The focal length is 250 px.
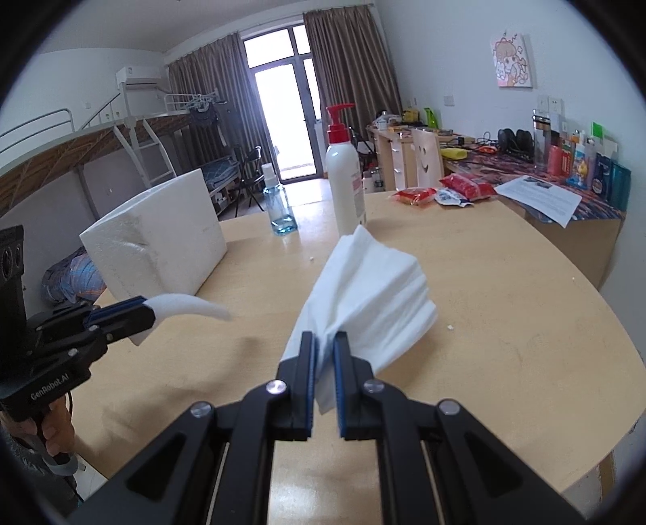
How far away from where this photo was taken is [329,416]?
0.539ft

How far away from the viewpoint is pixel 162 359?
0.771 feet

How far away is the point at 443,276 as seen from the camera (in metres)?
0.265

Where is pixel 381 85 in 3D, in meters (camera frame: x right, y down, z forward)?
(0.791, -2.584, 2.586)

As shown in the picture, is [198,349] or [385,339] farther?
[198,349]

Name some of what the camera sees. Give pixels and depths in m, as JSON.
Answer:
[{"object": "block", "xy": [158, 234], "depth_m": 0.258}]

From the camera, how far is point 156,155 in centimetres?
259.6

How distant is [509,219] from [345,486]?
0.458 m

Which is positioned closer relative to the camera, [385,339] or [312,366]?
[312,366]

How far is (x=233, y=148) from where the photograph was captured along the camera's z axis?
3.008 metres

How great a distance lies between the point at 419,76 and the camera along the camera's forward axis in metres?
1.779

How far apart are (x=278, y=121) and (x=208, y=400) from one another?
12.657 ft

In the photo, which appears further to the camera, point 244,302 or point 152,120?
point 152,120

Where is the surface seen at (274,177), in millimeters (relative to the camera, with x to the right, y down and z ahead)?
(-82, -163, 385)

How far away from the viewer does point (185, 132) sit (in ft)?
9.969

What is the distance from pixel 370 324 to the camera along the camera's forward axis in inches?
5.06

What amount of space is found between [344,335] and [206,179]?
329.9 cm

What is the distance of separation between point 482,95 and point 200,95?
115.59 inches
